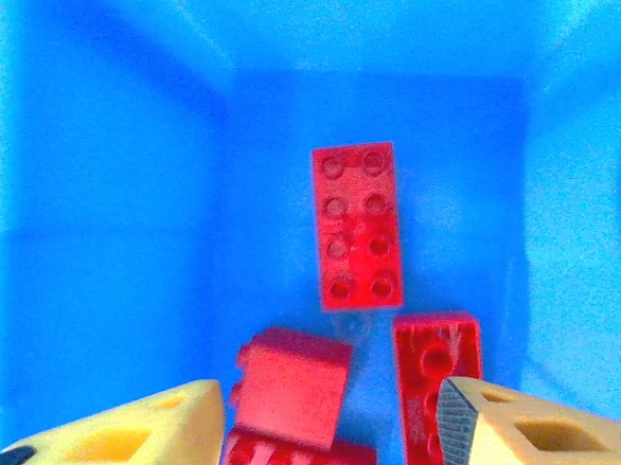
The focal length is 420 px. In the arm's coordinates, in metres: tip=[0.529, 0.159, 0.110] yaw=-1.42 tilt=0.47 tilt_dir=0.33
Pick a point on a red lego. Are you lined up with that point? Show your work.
Red lego: at (354, 177)
Spot straight below the gripper: (349, 326)
Error right in the picture ≈ 0.003 m
Error up in the picture ≈ 0.061 m
Picture right, in the arm's axes = (cos(yaw), sin(yaw)) = (cos(-1.42), sin(-1.42)) = (0.150, -0.989)
Picture up, in the arm's axes = (-sin(yaw), cos(yaw)) = (0.989, 0.150)
Move = error right × picture right + error up × picture up = 0.003 × (0.150, -0.989) + 0.061 × (0.989, 0.150) = (0.061, 0.006) m
Target = tip + move = (0.529, 0.159) + (0.061, 0.006) = (0.590, 0.165) m
Length of the move = √(0.061² + 0.006²) = 0.061 m
Lined up (within 0.02 m)? 0.061 ≥ 0.02, so no
